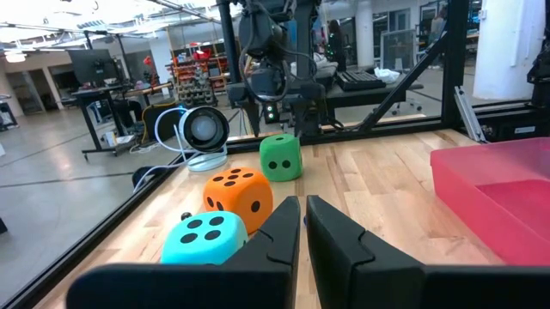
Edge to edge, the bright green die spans 3.1 in.
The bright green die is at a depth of 21.2 in.
